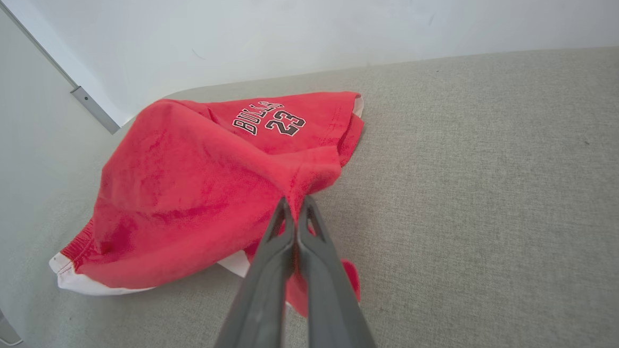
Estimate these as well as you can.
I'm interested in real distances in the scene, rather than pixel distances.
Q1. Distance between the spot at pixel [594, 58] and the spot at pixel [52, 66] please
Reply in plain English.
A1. approx 51.5 inches

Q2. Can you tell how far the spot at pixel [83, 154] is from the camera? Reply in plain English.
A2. 36.2 inches.

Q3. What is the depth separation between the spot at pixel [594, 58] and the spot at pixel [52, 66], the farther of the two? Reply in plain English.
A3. Looks like 23.3 inches.

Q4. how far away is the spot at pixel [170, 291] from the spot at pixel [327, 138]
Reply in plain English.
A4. About 7.0 inches.

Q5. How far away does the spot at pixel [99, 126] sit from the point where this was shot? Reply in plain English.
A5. That's 38.5 inches.

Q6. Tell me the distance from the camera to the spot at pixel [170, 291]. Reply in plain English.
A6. Somewhere near 8.1 inches.

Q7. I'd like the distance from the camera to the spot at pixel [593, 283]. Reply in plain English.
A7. The depth is 4.9 inches.

